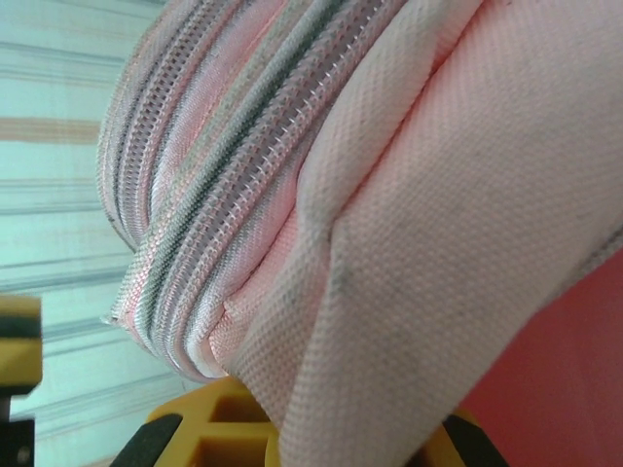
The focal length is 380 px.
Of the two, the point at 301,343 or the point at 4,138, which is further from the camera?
the point at 4,138

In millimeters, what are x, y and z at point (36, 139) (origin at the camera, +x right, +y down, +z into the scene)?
(-403, -136, 548)

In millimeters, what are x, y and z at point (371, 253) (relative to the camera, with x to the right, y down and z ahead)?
(8, 3, 53)

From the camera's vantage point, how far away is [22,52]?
1.763 ft

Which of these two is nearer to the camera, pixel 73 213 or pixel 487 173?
pixel 487 173

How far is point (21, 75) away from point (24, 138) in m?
0.090

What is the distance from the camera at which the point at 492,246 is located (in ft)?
0.173

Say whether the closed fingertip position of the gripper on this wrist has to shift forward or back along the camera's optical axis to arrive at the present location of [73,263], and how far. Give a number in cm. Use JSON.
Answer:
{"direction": "forward", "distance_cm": 48.0}

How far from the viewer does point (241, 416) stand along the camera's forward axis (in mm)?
68

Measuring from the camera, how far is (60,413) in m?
0.566

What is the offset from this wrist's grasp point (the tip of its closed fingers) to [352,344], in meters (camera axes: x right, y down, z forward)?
(0.004, -0.021, -0.043)

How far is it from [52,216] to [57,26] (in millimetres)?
281

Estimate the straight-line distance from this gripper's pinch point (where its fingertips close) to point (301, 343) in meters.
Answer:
0.043

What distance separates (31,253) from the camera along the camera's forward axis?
1.794 ft

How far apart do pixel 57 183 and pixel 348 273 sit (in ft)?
2.115

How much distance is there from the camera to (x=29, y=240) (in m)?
0.545

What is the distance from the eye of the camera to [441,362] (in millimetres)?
52

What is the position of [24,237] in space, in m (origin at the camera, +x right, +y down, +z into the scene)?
(-0.416, 0.008, 0.542)

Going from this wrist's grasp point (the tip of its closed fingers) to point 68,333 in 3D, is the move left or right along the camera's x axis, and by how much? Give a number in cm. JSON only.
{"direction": "left", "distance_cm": 37.2}

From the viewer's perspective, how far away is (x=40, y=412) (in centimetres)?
55.3

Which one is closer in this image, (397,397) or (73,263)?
(397,397)

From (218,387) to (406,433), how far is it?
0.123 feet

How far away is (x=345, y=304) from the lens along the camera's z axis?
2.04 inches

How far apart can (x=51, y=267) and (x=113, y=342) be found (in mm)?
150
